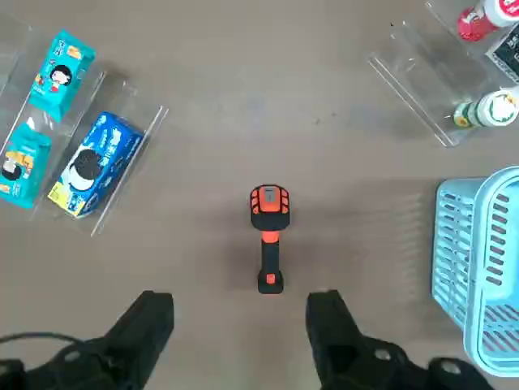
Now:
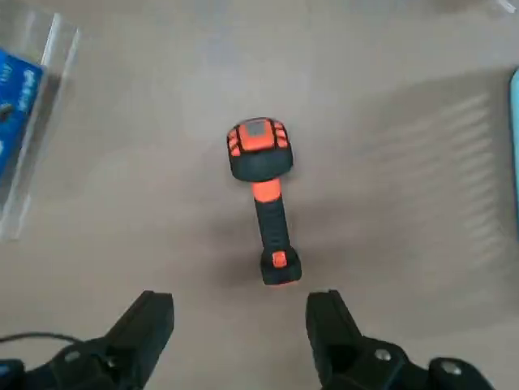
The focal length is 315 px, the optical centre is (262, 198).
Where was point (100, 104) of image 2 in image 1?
[172, 159]
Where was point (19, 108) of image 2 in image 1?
[126, 158]
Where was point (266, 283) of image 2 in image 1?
[260, 291]
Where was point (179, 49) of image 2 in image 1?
[230, 133]
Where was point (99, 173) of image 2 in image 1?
[163, 202]
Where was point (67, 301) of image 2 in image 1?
[124, 282]
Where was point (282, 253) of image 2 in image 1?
[273, 274]
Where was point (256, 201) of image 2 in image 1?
[262, 241]
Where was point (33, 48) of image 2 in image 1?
[137, 117]
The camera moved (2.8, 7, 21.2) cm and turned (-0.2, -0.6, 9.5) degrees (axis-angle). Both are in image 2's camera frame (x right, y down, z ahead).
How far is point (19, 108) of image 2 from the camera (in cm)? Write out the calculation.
In image 1: (126, 158)
Lens distortion: small
With the camera's turn undone = (126, 158) rotated by (0.2, 0.6, -9.5) degrees = (125, 180)
Disparity in x = 125 - 19 = 106 px
Pixels from centre = 125 - 262 = -137 px
Depth = (focal length · move right - pixels from centre · move ahead) / disparity = (315 · 2.8 - (-137) · 21.2) / 106 = (882 - (-2904.4)) / 106 = 3786.4 / 106 = 35.7 cm
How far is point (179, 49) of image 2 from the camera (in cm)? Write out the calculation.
In image 1: (230, 133)
Lens distortion: small
With the camera's turn undone = (230, 133) rotated by (0.2, 0.6, -9.5) degrees = (223, 138)
Disparity in y = 138 - 49 = 89 px
Pixels from centre = 138 - 198 = -60 px
Depth = (focal length · move down - pixels from centre · move ahead) / disparity = (315 · 7 - (-60) · 21.2) / 89 = (2205 - (-1272)) / 89 = 3477 / 89 = 39.1 cm
